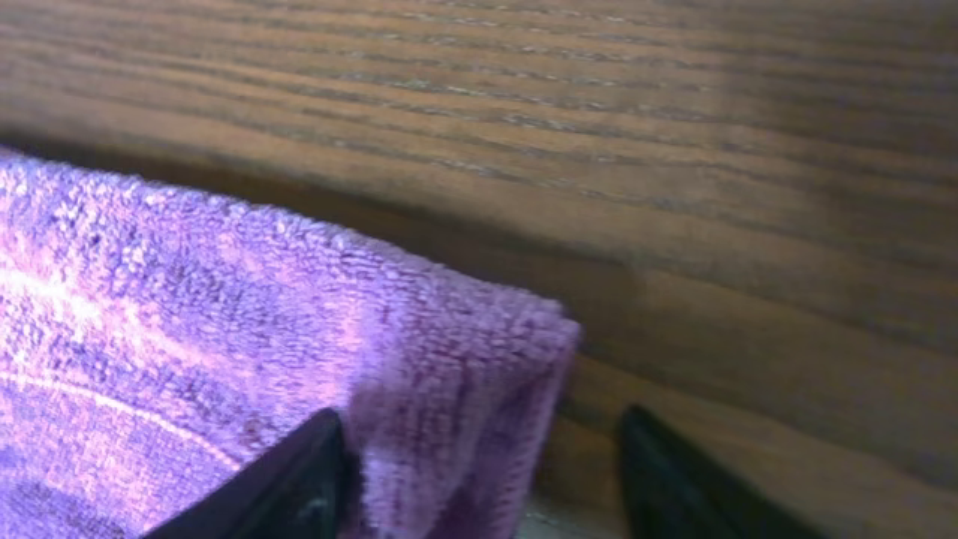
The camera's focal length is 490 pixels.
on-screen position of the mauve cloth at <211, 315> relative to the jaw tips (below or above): above
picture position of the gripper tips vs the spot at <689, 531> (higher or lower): higher
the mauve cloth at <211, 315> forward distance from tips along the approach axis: 24 millimetres
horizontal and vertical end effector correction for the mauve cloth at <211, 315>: left 60 millimetres, up 15 millimetres
